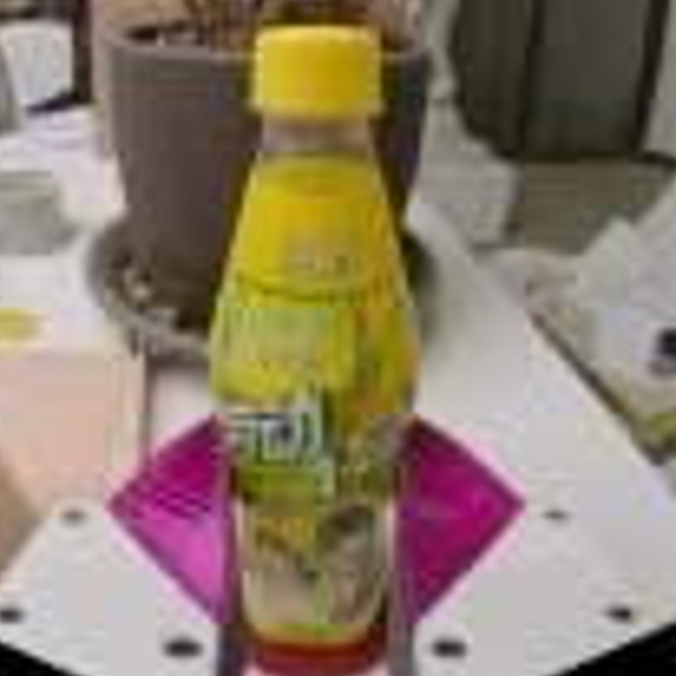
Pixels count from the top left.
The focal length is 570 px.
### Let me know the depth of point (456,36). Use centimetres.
Approx. 258.7 centimetres.

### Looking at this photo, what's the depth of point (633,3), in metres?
Approx. 2.792 metres.

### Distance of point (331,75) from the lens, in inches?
Approx. 3.9 inches.

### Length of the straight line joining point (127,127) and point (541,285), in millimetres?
Approx. 884 millimetres.

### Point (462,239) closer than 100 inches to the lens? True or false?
True.

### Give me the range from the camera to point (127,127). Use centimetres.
Approx. 32.2 centimetres.

